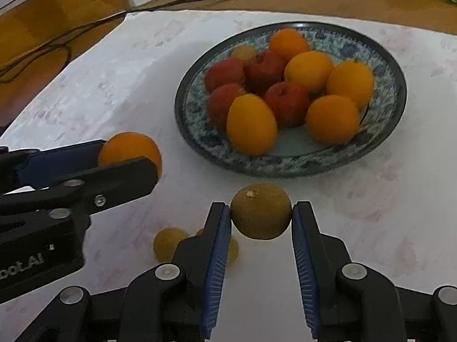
To lose sight of the orange at pixel column 332, row 119 as quickly as possible by panning, which way should the camera go, right or left?
left
If the image were flipped top to bottom before planning, on which side, right or left, would the orange at pixel column 332, row 119 appear?
right
If depth is the z coordinate along the optical axis, pointing away from the lens, is the depth of the red apple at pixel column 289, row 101 higher than that of the brown-green round fruit at pixel column 260, row 208?
yes
Cutting a taut straight cable from the camera to each object, which object, the red apple or the brown-green round fruit at pixel column 260, row 208, gets the longer cable?
the red apple
